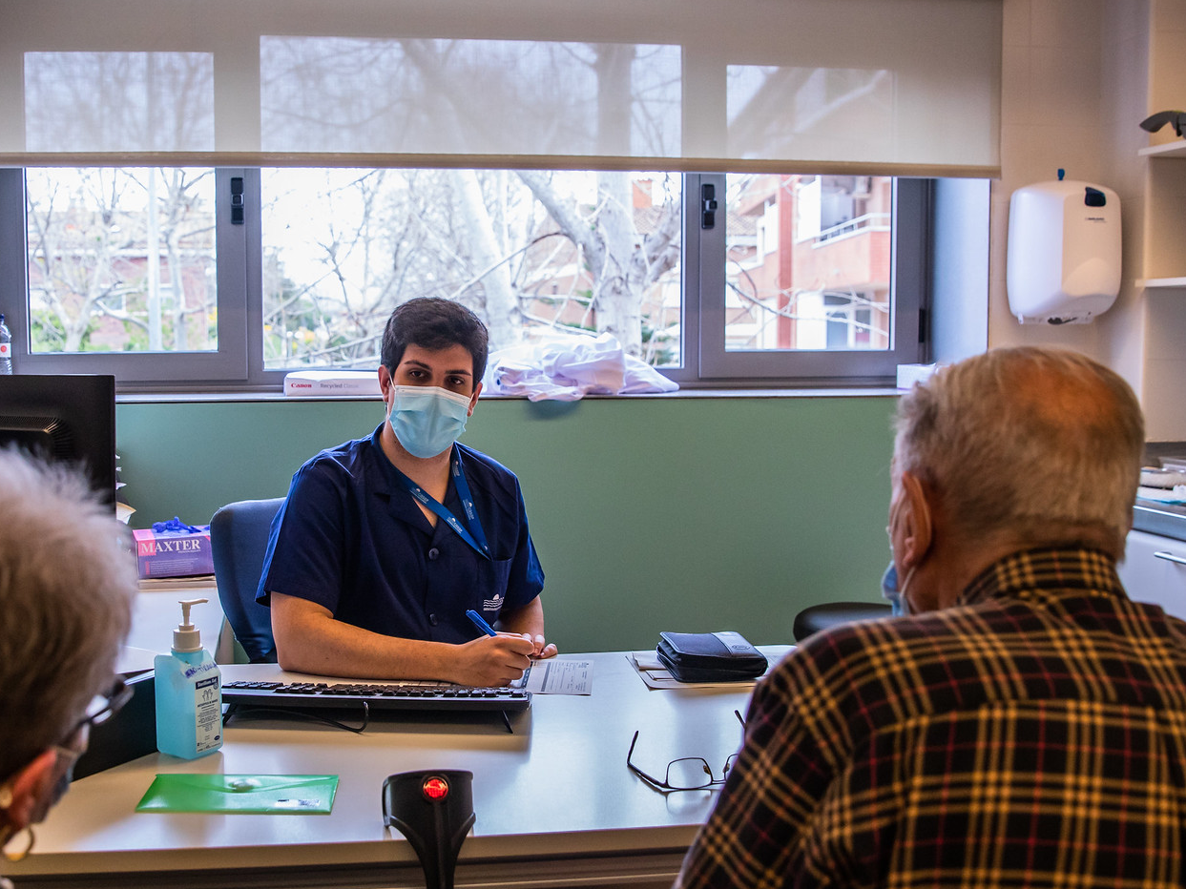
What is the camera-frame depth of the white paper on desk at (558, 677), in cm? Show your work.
Opposite edges: (525, 676), (592, 678)
Real size across the view ≈ 11.5 cm
Size in pixels = √((592 - 525)² + (678 - 676)²) = 67 px
Focal length ≈ 1090 px
Depth = focal length · real size / size in pixels = 1090 · 11.5 / 67 = 187.1 cm
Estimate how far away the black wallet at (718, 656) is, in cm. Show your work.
Opposite edges: (658, 658), (766, 658)
Real size across the view ≈ 18.3 cm
Size in pixels = 766 - 658 = 108 px
Depth = focal length · real size / size in pixels = 1090 · 18.3 / 108 = 184.7 cm
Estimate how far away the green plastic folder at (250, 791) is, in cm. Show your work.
Opposite edges: (146, 793), (335, 794)
Real size across the view ≈ 24.4 cm
Size in pixels = √((335 - 146)² + (794 - 793)²) = 189 px
Depth = focal length · real size / size in pixels = 1090 · 24.4 / 189 = 140.7 cm
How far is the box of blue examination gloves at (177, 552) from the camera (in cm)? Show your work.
Opposite edges: (136, 555), (211, 550)
Real size across the view ≈ 19.0 cm
Size in pixels = √((211 - 136)² + (555 - 550)²) = 75 px
Depth = focal length · real size / size in pixels = 1090 · 19.0 / 75 = 276.1 cm
